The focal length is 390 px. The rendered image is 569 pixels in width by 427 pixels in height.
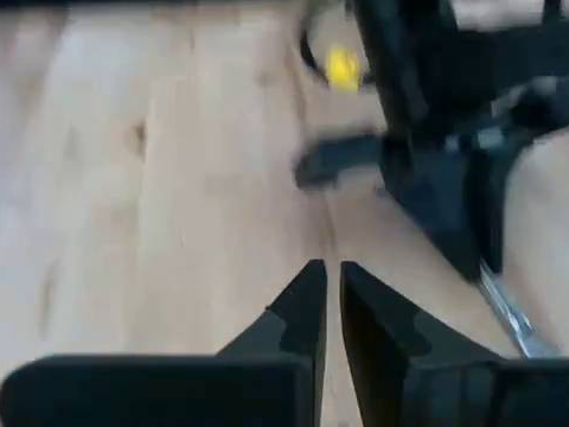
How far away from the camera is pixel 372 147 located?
0.225m

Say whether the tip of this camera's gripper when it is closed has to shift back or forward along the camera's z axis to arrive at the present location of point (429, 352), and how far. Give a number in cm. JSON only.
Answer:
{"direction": "back", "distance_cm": 5.0}

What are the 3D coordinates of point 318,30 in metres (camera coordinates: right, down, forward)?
(0.034, -0.185, 0.385)

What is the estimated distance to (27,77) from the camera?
0.341 meters

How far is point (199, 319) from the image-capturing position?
21.1 centimetres

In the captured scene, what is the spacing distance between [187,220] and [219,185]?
3.4 cm

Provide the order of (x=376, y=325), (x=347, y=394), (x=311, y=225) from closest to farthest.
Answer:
1. (x=376, y=325)
2. (x=347, y=394)
3. (x=311, y=225)

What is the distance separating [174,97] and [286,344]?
301mm

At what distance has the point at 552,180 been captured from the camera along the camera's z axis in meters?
0.269

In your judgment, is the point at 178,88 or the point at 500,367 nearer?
the point at 500,367

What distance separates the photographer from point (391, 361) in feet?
0.208

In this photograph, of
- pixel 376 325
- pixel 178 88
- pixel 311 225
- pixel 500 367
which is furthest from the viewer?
pixel 178 88

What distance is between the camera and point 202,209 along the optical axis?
0.839 feet

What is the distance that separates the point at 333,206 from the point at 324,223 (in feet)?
0.049

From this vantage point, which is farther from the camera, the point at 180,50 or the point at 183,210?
the point at 180,50

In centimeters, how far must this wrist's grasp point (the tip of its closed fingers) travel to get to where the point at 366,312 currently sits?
3.3

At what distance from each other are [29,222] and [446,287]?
26.2cm

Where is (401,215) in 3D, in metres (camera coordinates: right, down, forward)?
(0.077, 0.001, 0.251)

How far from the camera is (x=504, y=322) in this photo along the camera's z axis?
0.684ft

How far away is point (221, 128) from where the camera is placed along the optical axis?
301 mm

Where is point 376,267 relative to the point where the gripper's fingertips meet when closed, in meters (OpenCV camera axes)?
(0.041, 0.014, 0.120)

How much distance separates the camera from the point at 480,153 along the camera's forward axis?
0.212 metres

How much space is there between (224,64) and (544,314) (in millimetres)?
312

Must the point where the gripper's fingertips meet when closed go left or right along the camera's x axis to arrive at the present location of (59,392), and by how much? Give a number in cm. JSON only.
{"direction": "left", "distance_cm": 3.5}

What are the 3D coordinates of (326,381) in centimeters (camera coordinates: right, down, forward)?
(2.1, 8.4, 19.2)

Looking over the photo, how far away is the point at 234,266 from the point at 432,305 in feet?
0.381
